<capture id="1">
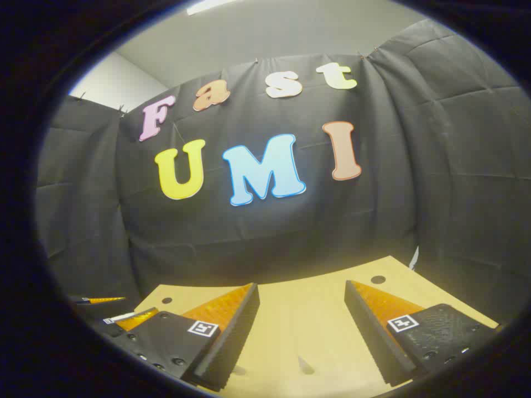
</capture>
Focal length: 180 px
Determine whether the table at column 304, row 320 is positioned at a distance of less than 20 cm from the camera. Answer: nope
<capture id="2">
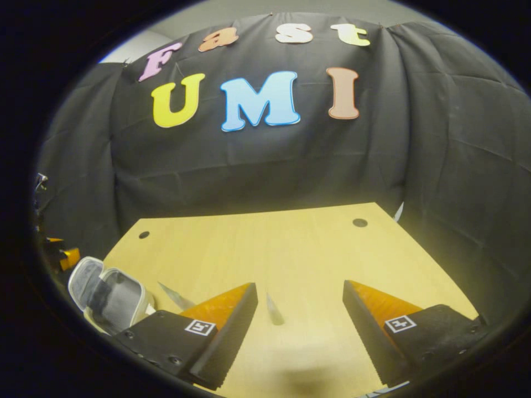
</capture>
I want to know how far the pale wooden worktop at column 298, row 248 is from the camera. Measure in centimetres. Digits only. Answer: 46.7
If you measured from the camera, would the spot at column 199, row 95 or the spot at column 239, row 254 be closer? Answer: spot at column 239, row 254
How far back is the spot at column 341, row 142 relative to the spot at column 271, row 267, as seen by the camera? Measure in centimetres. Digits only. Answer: 29.4
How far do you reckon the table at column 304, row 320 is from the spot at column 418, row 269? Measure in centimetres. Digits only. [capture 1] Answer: 75.2
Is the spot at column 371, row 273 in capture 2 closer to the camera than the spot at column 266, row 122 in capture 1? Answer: yep
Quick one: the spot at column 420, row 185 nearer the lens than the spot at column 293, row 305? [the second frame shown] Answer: nope
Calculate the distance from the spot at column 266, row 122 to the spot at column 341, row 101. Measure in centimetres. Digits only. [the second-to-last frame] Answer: 45.1
